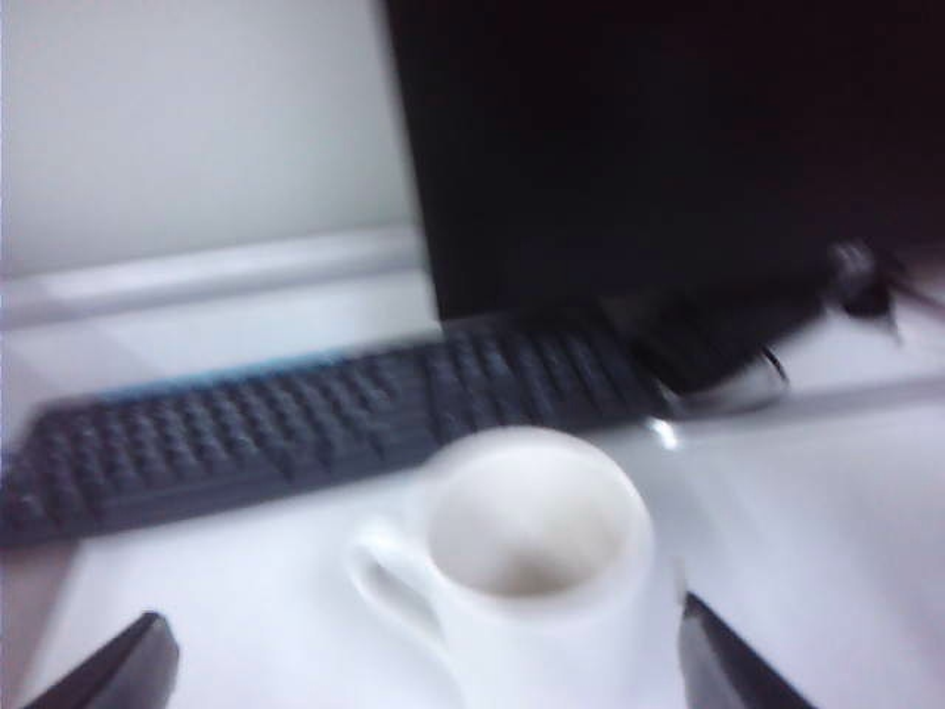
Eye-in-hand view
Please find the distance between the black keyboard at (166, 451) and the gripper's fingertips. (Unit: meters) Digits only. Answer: 0.395
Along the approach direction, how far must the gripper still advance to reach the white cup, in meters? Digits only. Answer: 0.157
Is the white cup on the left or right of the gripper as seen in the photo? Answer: right
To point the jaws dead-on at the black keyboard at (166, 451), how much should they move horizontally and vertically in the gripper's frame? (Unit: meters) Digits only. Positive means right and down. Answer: (-0.200, 0.186)
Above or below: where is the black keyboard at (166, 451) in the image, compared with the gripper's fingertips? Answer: above
